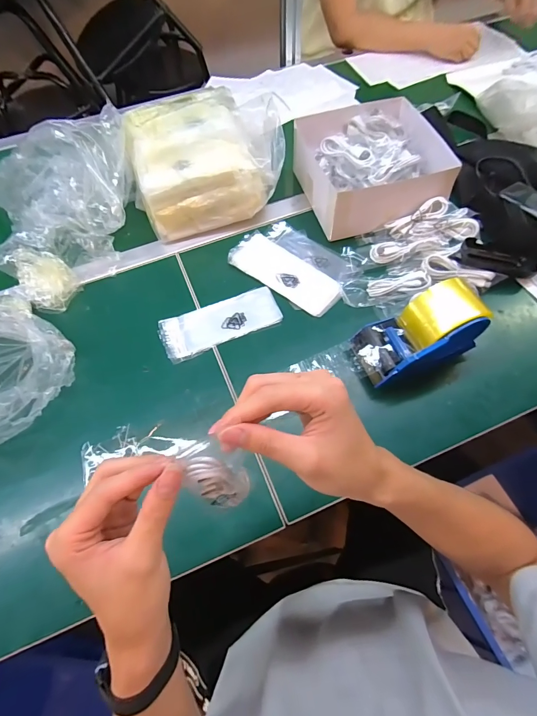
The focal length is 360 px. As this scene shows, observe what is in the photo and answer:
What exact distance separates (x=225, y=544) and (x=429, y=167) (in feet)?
2.16

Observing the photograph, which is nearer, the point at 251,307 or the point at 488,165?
the point at 251,307

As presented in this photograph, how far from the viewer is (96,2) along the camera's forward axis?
125.7 centimetres

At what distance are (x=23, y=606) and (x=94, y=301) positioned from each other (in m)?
0.40

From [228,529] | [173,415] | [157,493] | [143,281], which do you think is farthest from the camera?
[143,281]

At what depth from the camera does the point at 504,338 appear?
501mm

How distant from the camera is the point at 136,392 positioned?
19.24 inches

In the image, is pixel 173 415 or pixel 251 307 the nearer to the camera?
pixel 173 415

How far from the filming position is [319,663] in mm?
346

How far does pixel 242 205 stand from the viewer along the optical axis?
1.940 ft

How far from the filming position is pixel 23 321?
47.7cm

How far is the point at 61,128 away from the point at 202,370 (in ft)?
1.31

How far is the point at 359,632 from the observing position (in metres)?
0.40

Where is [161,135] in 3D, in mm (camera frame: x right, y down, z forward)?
(-164, -342, 555)

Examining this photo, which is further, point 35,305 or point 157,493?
point 35,305

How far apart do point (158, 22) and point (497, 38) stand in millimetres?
989

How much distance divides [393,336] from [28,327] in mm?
467

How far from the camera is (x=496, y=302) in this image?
531 millimetres

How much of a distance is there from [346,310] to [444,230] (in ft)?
0.69

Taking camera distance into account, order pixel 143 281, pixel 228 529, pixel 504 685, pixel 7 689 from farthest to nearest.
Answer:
pixel 7 689 → pixel 143 281 → pixel 228 529 → pixel 504 685

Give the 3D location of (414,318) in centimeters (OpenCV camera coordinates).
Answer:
(17.9, -4.8, 44.2)

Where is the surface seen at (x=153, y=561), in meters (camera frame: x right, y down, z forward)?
(-0.071, 0.125, 0.222)

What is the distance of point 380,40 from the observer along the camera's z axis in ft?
2.92
